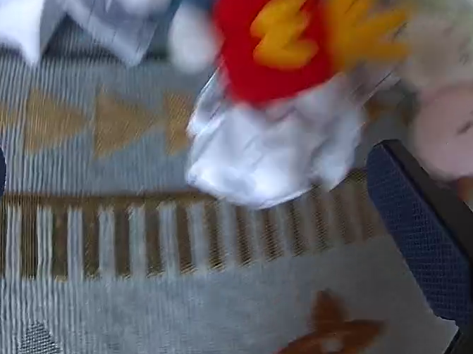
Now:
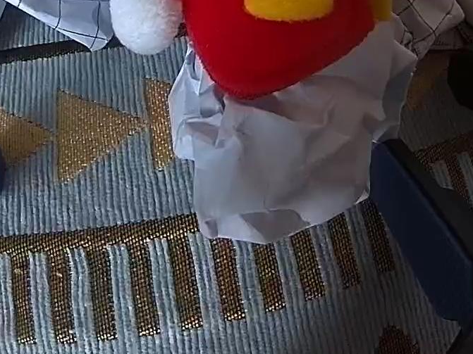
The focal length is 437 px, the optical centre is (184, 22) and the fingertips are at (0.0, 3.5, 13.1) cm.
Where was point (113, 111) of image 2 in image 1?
[140, 108]
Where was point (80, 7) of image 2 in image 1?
[129, 29]
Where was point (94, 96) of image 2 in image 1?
[126, 95]
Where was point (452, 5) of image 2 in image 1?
[390, 72]
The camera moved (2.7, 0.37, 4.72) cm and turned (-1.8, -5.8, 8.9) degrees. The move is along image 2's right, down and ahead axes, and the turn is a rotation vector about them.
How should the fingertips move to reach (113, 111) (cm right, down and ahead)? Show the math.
In image 1: (140, 108)
Lens distortion: small
Without the rotation = (140, 108) rotated by (1.8, 5.8, -8.9) degrees = (197, 96)
Parallax in x = 197 - 113 = 84 px
Pixels from centre = 197 - 184 = 13 px
Depth = (focal length * move right - pixels from centre * move ahead) / parallax = (437 * 2.7 - 13 * 4.72) / 84 = (1179.9 - 61.36) / 84 = 1118.54 / 84 = 13.3 cm
Right of the camera = (x - centre x) * depth / focal length = (113 - 184) * 13.3 / 437 = -2.2 cm
Down from the camera = (y - centre y) * depth / focal length = (111 - 22) * 13.3 / 437 = 2.7 cm
Offset = (right, down, depth) - fingertips = (-2.2, 2.7, 13.3) - (0.0, 3.5, 13.1) = (-2.2, -0.8, 0.2) cm
Would the fingertips close on that exact spot? maybe
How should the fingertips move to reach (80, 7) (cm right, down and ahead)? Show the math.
In image 1: (129, 29)
Lens distortion: small
Without the rotation = (129, 29) rotated by (1.8, 5.8, -8.9) degrees = (174, 20)
Parallax in x = 174 - 80 = 94 px
Pixels from centre = 174 - 184 = -10 px
Depth = (focal length * move right - pixels from centre * move ahead) / parallax = (437 * 2.7 - (-10) * 4.72) / 94 = (1179.9 - (-47.2)) / 94 = 1227.1 / 94 = 13.1 cm
Right of the camera = (x - centre x) * depth / focal length = (80 - 184) * 13.1 / 437 = -3.1 cm
Down from the camera = (y - centre y) * depth / focal length = (7 - 22) * 13.1 / 437 = -0.4 cm
Offset = (right, down, depth) - fingertips = (-3.1, -0.4, 13.1) - (0.0, 3.5, 13.1) = (-3.1, -3.9, 0.0) cm
Would the fingertips close on that exact spot? no
